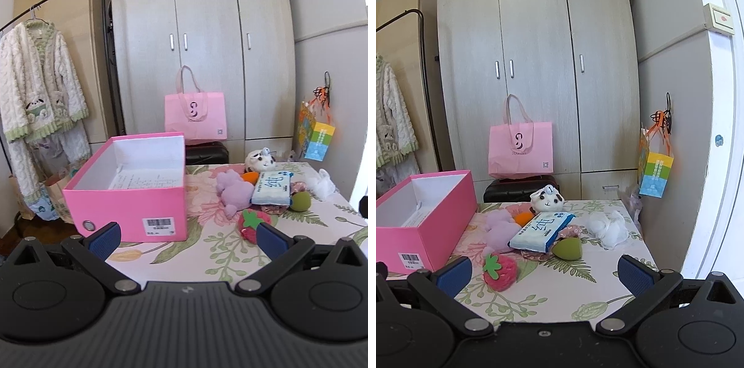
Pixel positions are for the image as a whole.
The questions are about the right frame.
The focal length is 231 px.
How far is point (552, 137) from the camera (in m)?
1.046
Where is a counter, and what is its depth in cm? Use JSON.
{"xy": [605, 284], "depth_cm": 34.1}
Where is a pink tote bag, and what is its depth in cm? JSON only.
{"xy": [520, 149], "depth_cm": 106.4}
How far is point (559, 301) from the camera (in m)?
0.320
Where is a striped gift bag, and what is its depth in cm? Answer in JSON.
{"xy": [655, 169], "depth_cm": 79.6}
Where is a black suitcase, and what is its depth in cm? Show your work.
Position in the image: (509, 188)
Opposite edges: (484, 193), (559, 186)
Span in the image = sqrt((559 - 484)^2 + (193 - 186)^2) = 75 px
Real span: about 36.3 cm
Distance = focal length * real span / span in the image = 231 * 36.3 / 75 = 111.8 cm
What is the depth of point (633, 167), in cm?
123.1
